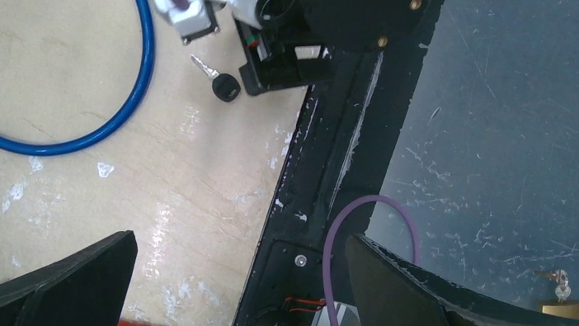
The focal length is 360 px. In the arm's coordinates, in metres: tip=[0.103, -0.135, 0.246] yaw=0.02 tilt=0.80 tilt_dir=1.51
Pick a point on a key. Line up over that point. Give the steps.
Key: pixel (225, 84)
Spot straight below the gripper: (231, 195)
Gap right in the picture ≈ -0.007 m
Gap up in the picture ≈ 0.117 m
Picture right, in the arm's axes = (cos(yaw), sin(yaw)) = (cos(0.02), sin(0.02)) = (1.000, 0.020)
Picture up, in the arm's axes = (-sin(yaw), cos(yaw)) = (-0.020, 1.000)
Move = gap right × picture right + gap up × picture up = -0.007 × (1.000, 0.020) + 0.117 × (-0.020, 1.000) = (-0.009, 0.117) m
New position = tip + move = (0.103, -0.135) + (-0.009, 0.117) = (0.094, -0.018) m
Distance to move = √((-0.009)² + 0.117²) = 0.117 m
Lined up to begin with (within 0.02 m)? 0.117 ≥ 0.02, so no
